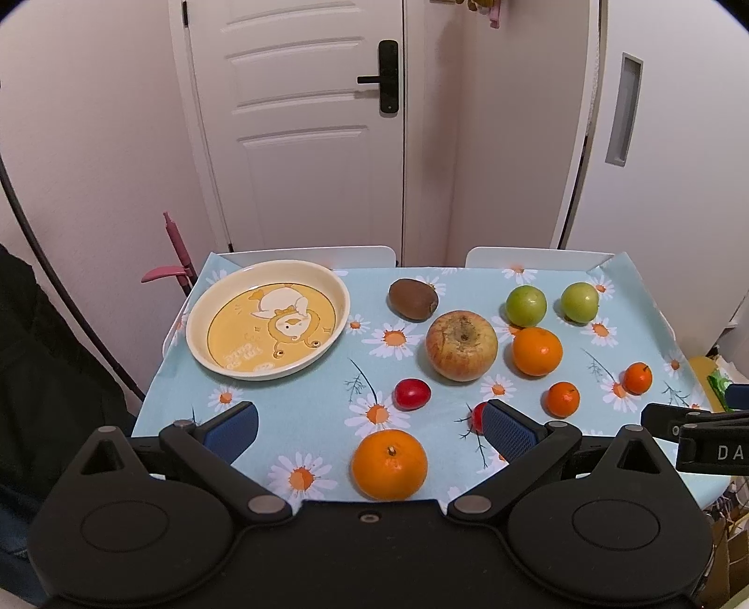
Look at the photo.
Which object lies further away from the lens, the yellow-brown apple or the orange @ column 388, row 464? the yellow-brown apple
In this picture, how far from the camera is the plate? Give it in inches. roughly 16.7 in
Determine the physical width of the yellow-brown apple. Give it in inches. roughly 2.8 in
